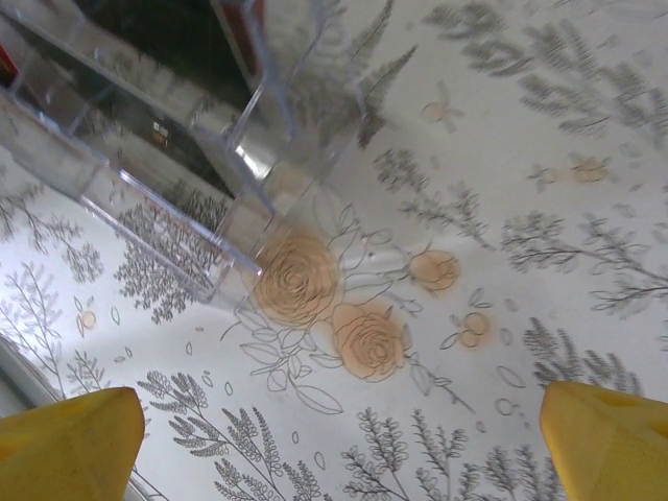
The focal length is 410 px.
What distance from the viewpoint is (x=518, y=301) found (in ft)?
0.509

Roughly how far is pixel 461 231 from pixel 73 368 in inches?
7.25

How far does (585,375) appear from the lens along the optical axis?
14.8 centimetres

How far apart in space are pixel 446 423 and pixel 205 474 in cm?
10.2

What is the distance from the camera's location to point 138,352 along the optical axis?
182 mm

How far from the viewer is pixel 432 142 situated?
16.8cm

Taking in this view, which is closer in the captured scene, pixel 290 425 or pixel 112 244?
pixel 290 425

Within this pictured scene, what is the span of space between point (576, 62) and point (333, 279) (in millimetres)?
131

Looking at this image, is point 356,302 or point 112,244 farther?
point 112,244

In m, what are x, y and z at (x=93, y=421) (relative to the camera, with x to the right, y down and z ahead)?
(-0.046, 0.033, 0.077)

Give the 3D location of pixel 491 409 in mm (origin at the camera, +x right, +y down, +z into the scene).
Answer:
(58, 60, 153)

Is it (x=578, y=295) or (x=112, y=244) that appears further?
(x=112, y=244)

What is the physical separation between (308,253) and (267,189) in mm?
34

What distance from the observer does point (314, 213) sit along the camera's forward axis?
0.174m

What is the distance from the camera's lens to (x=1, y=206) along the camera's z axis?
20.4 cm

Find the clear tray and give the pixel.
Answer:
[158, 199]

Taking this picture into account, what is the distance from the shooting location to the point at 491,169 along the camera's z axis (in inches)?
6.39

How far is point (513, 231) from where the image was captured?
0.519 feet
